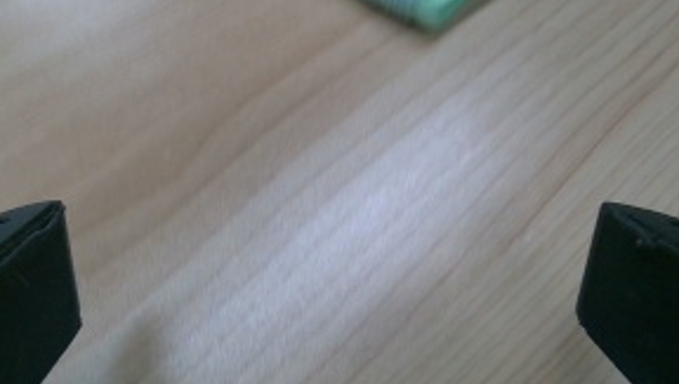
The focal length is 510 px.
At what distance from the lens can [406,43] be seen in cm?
16.0

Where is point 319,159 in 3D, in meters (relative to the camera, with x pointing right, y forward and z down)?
(-0.006, 0.137, -0.009)

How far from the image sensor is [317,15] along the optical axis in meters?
0.164

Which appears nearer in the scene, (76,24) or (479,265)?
(479,265)

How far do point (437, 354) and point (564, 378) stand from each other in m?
0.027

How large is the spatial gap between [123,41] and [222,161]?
0.180 feet

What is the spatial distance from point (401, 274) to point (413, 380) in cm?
2.4

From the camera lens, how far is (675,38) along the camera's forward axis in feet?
0.549

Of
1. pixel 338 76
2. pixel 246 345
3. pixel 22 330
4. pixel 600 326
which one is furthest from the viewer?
pixel 338 76

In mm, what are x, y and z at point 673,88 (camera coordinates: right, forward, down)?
(95, 157, -29)

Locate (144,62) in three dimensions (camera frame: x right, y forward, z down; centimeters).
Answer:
(-5.8, 15.0, -3.8)

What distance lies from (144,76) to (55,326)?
91 millimetres

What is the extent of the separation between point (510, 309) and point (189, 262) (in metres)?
0.076

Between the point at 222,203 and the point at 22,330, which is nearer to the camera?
the point at 22,330

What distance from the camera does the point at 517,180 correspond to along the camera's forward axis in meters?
0.137

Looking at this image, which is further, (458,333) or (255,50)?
(255,50)

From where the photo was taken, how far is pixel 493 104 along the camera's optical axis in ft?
0.492

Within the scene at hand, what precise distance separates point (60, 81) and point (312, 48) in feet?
0.245

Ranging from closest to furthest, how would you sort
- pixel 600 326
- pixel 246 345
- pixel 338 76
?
pixel 600 326 → pixel 246 345 → pixel 338 76

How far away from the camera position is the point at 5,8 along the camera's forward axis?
6.21 inches

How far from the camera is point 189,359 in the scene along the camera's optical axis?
0.355ft

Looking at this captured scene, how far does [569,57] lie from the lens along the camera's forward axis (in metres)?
0.161

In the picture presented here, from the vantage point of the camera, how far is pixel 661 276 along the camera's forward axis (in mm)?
76
